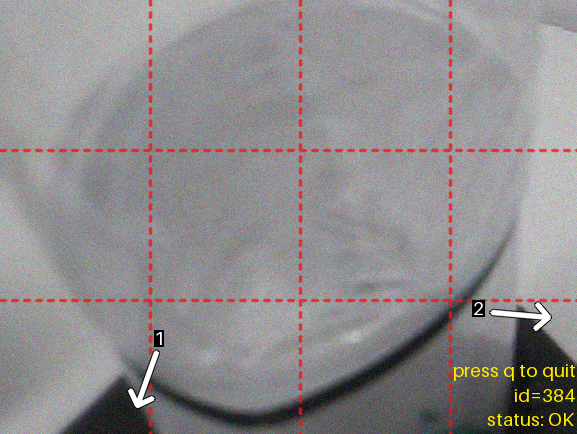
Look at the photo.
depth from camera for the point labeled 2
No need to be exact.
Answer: 9 in or so.
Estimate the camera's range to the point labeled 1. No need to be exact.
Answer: Roughly 4 in from the viewpoint.
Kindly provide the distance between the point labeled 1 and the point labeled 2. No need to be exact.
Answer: I get 7 in.
